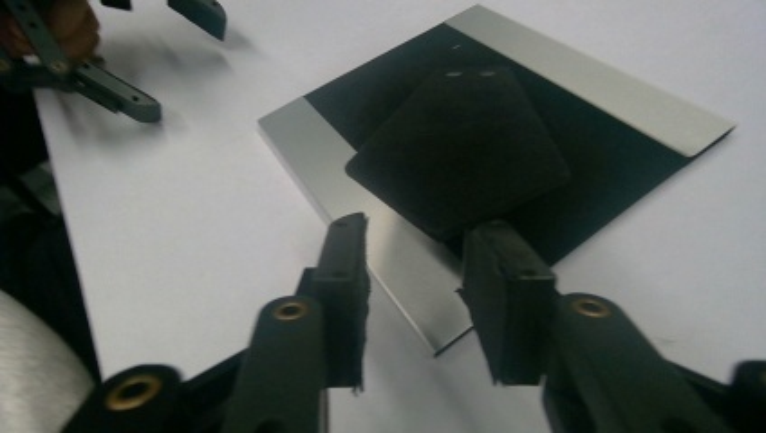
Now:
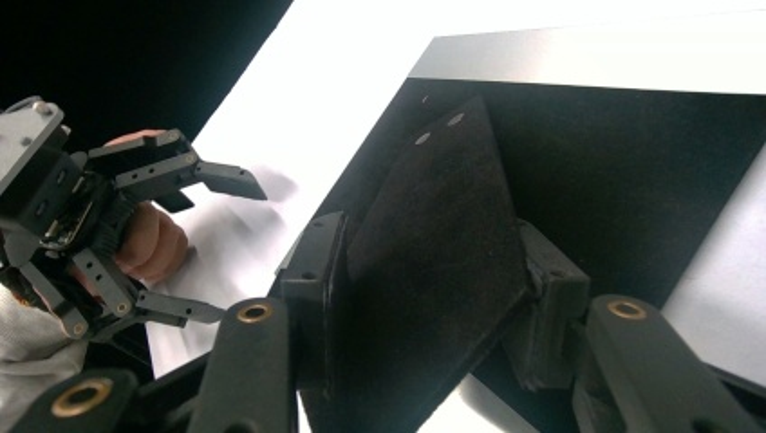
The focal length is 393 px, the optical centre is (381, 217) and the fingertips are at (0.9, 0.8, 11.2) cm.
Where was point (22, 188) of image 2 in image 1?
out of view
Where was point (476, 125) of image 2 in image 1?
[509, 85]
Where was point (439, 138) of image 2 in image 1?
[471, 79]
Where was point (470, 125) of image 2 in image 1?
[503, 83]
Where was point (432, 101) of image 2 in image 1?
[463, 52]
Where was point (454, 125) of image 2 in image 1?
[485, 76]
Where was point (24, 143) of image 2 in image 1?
out of view
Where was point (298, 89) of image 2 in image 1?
out of view
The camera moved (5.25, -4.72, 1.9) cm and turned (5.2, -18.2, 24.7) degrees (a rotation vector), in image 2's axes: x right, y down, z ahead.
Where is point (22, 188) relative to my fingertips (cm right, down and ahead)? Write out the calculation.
Match in image 1: out of view, so can't triangulate
Estimated depth: about 19.0 cm
Right of the camera = (x - centre x) * depth / focal length = (22 - 381) * 19.0 / 393 = -17.4 cm
Down from the camera = (y - centre y) * depth / focal length = (188 - 217) * 19.0 / 393 = -1.4 cm
From the fingertips = (right, down, depth) - fingertips = (-17.4, -1.4, 19.0) - (0.9, 0.8, 11.2) = (-18.3, -2.2, 7.8) cm
Between the fingers? no
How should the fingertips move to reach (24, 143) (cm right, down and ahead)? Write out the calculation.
Match in image 1: out of view, so can't triangulate
Estimated depth: about 18.7 cm
Right of the camera = (x - centre x) * depth / focal length = (24 - 381) * 18.7 / 393 = -17.0 cm
Down from the camera = (y - centre y) * depth / focal length = (143 - 217) * 18.7 / 393 = -3.5 cm
From the fingertips = (right, down, depth) - fingertips = (-17.0, -3.5, 18.7) - (0.9, 0.8, 11.2) = (-17.9, -4.3, 7.5) cm
Between the fingers? no
